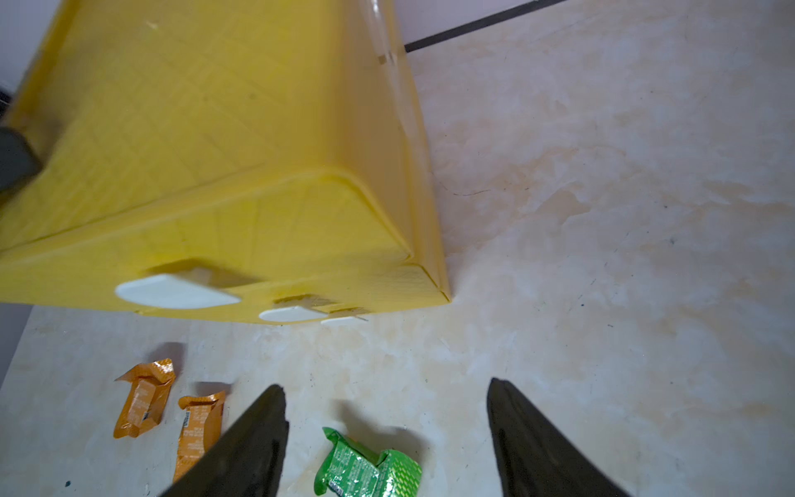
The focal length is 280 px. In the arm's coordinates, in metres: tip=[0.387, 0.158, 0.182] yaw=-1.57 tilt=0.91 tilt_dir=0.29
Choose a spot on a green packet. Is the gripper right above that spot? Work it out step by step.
Green packet: pixel (360, 473)
Going straight down, the gripper lands at: (454, 378)
Error right in the image ≈ -0.077 m
Error up in the image ≈ -0.066 m
Image right, in the arm's axes = (cos(yaw), sin(yaw)) = (cos(-1.57), sin(-1.57)) = (0.001, -1.000)
Image up, in the arm's axes = (-sin(yaw), cos(yaw)) = (1.000, 0.001)
Move = error right * image right + error up * image up = -0.077 * (0.001, -1.000) + (-0.066) * (1.000, 0.001) = (-0.066, 0.077) m
Target = tip + move = (0.387, 0.158) + (-0.066, 0.077) = (0.321, 0.235) m
Distance to move = sqrt((-0.066)^2 + 0.077^2) = 0.101 m
Lined up (within 0.02 m)? 0.101 >= 0.02, so no
